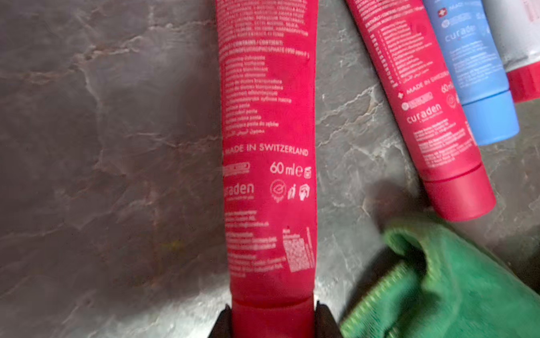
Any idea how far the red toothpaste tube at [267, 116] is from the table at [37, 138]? 0.095 m
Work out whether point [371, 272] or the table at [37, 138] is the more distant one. point [371, 272]
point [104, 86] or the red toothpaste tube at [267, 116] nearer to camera the red toothpaste tube at [267, 116]
